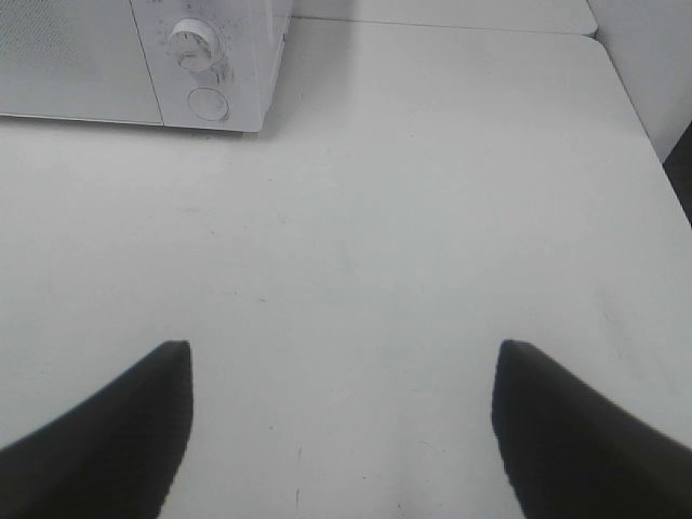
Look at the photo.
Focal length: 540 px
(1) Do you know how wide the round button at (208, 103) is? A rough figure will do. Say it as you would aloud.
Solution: four centimetres
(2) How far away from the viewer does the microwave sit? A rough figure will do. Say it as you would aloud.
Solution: forty-four centimetres
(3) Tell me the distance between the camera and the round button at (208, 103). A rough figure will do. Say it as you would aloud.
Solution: forty-nine centimetres
